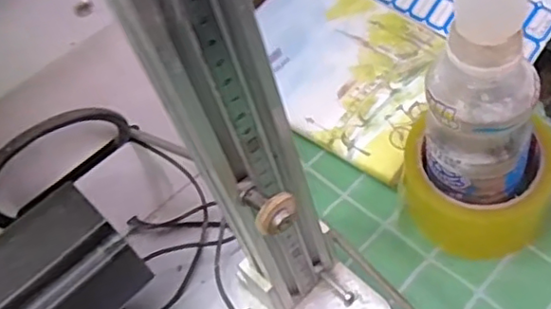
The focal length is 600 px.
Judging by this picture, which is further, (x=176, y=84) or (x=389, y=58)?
(x=389, y=58)

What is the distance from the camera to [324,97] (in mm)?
471

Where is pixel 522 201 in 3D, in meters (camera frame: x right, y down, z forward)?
(0.148, 0.029, 0.350)

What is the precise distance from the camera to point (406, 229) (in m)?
0.407

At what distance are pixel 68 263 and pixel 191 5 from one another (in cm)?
16.4

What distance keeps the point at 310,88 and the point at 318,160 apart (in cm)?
6.3

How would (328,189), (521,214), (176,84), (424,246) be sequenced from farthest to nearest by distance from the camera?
(328,189) → (424,246) → (521,214) → (176,84)

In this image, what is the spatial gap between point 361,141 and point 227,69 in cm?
23.3

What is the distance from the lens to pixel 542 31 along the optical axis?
447 millimetres

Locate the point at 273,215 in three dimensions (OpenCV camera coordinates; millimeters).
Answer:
(0, 25, 260)

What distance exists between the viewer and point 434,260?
1.291 ft

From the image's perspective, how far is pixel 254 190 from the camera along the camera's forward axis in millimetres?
273

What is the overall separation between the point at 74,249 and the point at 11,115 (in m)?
0.075

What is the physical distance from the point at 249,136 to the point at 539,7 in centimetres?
31.6

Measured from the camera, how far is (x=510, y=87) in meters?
0.304

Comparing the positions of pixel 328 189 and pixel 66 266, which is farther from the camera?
pixel 328 189

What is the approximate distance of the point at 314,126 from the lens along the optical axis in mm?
456

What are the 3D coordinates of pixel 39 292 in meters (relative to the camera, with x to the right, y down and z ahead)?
(-0.107, 0.063, 0.304)

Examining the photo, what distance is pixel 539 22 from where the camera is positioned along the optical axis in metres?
0.449

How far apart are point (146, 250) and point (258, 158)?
0.593 ft

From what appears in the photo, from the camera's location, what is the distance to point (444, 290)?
380 mm

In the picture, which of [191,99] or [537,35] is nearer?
[191,99]

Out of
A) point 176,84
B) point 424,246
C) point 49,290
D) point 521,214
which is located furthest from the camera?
point 424,246
